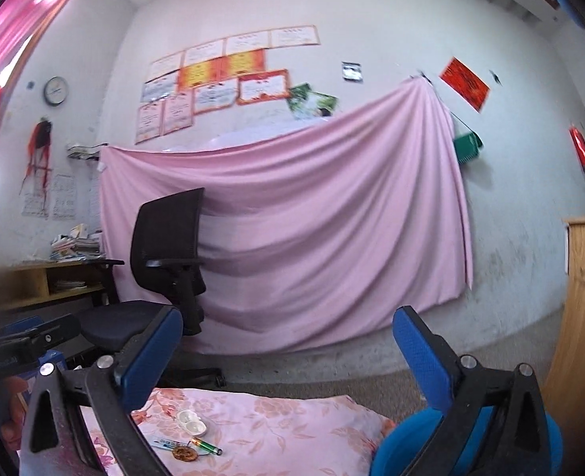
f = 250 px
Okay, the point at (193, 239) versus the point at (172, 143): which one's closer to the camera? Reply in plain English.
The point at (193, 239), by the look of it.
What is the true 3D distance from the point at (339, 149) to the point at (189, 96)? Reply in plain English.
That's roughly 35.6 inches.
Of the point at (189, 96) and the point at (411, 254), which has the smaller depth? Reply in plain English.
The point at (411, 254), I think.
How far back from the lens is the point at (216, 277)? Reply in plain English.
That's 41.5 inches.
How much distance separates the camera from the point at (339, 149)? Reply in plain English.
The depth is 40.4 inches.
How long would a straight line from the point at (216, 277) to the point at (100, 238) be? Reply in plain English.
I get 29.1 inches.
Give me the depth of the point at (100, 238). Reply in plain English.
Around 40.9 inches.
